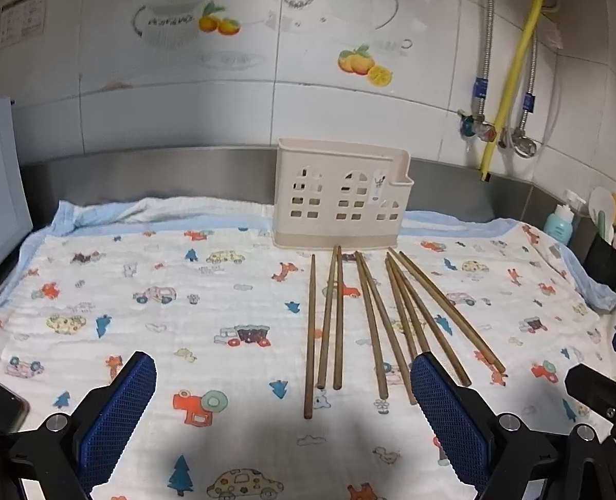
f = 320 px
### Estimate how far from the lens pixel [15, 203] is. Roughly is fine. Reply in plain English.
I'd estimate 34 cm.

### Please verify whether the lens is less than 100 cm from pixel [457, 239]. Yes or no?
yes

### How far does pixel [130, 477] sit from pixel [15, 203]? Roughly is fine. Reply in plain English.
About 45 cm.

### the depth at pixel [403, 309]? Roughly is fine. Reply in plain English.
About 35 cm.

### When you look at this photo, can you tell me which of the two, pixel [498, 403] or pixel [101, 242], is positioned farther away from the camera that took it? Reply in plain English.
pixel [101, 242]

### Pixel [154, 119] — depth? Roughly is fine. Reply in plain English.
Approximately 44 cm.

